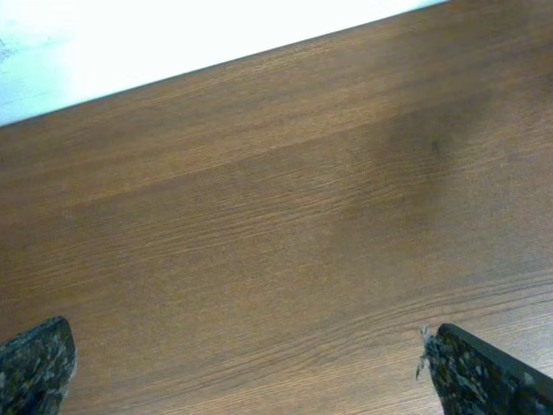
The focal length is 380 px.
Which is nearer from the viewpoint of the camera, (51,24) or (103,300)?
(51,24)

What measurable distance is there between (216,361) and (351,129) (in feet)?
1.131

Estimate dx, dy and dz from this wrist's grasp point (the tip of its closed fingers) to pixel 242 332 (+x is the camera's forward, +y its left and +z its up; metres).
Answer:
(0.360, 0.037, -0.119)

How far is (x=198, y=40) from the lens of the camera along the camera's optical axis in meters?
0.487

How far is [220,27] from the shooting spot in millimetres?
474

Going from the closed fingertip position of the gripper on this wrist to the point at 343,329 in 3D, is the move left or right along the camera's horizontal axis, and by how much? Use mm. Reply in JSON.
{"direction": "right", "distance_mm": 86}

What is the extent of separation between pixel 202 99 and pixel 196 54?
0.197 feet

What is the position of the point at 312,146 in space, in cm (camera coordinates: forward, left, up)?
(50.6, -4.8, 8.1)

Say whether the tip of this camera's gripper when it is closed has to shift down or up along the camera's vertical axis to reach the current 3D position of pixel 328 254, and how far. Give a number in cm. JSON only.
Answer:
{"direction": "down", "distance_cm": 2.5}

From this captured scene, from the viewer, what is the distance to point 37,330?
79mm

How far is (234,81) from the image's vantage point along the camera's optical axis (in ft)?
1.744

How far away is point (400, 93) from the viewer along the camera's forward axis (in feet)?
1.700

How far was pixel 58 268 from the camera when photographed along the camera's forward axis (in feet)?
1.577

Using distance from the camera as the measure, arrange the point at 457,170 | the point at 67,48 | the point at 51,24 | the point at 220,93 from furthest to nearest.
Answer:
1. the point at 220,93
2. the point at 457,170
3. the point at 67,48
4. the point at 51,24

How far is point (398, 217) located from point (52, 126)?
49.9cm

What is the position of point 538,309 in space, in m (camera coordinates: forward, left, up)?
(0.451, -0.309, -0.120)

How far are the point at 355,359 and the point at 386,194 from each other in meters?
0.207

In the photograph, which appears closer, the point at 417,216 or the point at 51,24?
the point at 51,24

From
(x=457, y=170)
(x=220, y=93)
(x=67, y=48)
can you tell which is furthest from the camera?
(x=220, y=93)

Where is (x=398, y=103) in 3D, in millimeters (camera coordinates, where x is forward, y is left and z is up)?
(515, -165, 142)

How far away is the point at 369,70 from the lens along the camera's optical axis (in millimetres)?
528

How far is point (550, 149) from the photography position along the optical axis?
49.4cm

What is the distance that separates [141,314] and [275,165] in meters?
0.258

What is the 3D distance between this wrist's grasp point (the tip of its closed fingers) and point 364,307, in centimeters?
38.9

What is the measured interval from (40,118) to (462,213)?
1.961 ft

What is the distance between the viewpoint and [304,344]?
1.478 ft
